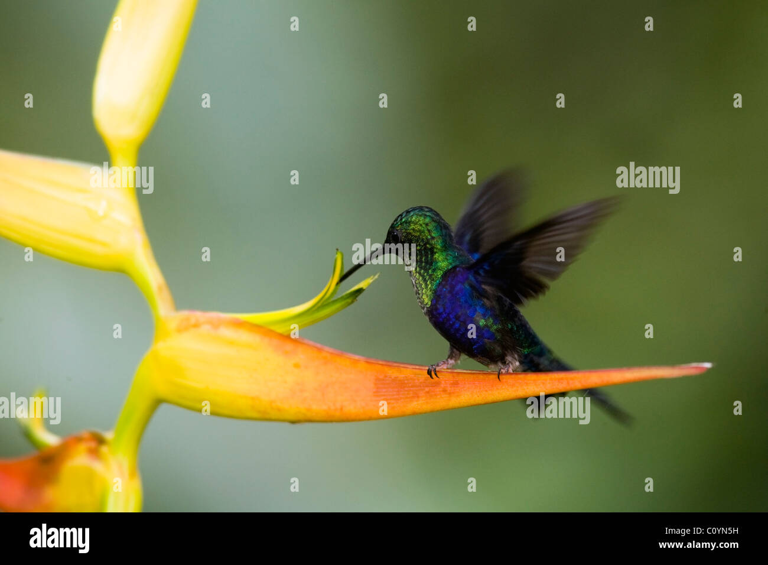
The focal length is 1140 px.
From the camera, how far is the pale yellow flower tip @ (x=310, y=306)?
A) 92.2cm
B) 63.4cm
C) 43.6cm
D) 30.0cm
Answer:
D) 30.0cm
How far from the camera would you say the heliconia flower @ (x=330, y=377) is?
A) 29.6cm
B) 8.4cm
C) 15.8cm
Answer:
A) 29.6cm
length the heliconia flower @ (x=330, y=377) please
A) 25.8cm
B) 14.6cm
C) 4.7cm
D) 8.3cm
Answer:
B) 14.6cm
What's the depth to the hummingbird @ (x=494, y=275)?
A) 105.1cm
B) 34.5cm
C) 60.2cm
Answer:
B) 34.5cm
